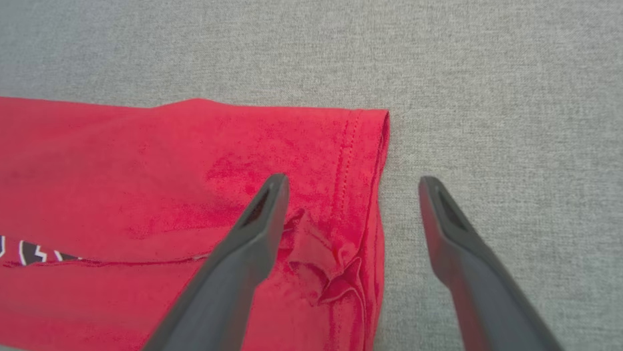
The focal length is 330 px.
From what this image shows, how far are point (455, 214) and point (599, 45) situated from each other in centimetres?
14.1

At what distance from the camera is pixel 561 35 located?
5.85 inches

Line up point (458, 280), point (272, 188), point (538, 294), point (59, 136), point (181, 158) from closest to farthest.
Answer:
point (458, 280), point (272, 188), point (538, 294), point (181, 158), point (59, 136)

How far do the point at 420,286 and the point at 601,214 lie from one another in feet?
0.277

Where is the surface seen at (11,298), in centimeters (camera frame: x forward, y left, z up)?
(20.5, 17.6, -7.2)

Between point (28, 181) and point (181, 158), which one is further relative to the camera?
point (28, 181)

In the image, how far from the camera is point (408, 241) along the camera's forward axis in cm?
15.1

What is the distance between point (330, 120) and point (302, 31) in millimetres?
68

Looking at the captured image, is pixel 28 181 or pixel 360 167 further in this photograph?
pixel 28 181

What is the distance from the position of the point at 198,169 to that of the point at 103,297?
0.090m

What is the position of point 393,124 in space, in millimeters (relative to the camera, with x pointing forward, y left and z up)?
(162, -42, 26)

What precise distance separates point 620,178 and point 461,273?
11.7 cm

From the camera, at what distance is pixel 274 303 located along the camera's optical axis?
15.5 cm

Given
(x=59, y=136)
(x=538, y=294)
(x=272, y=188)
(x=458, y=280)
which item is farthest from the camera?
(x=59, y=136)

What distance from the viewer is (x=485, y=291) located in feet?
0.222

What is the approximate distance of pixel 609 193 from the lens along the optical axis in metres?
0.130

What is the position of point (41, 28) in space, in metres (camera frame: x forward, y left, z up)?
(0.257, 0.209, 0.114)

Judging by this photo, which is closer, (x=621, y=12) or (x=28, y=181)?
(x=621, y=12)

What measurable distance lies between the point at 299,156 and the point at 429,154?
63 mm

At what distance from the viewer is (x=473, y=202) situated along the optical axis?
0.476 ft

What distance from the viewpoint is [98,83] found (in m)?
0.223

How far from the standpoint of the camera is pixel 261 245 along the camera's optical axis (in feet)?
0.272

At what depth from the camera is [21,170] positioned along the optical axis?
214 mm
